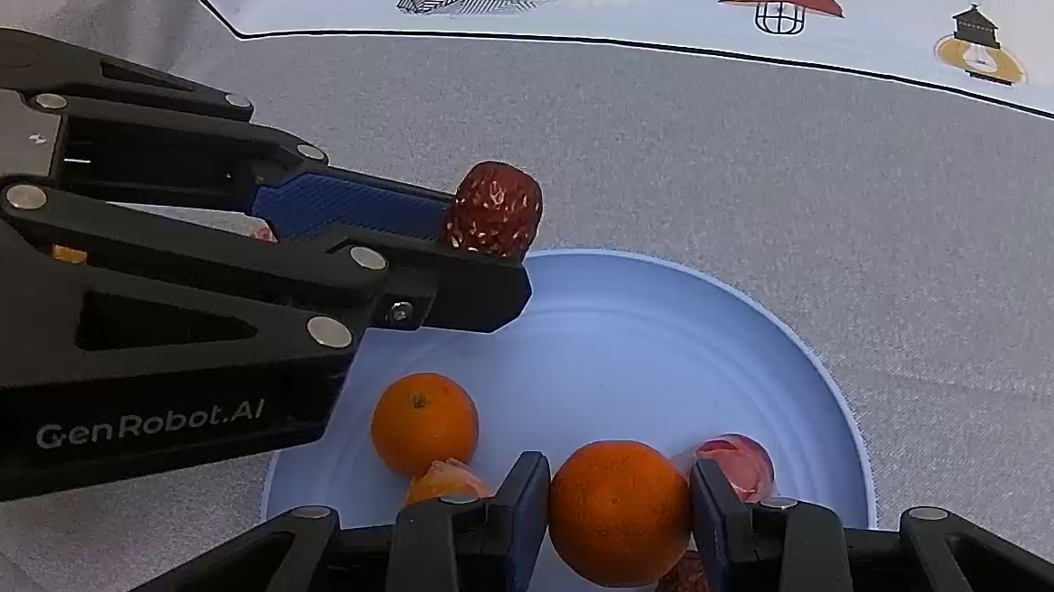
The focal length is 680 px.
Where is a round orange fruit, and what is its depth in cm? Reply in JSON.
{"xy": [619, 504], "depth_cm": 13.3}
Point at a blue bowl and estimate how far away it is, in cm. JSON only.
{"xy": [624, 346], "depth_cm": 25.9}
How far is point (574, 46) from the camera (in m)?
0.40
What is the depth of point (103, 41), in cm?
34.5
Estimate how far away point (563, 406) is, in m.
0.25
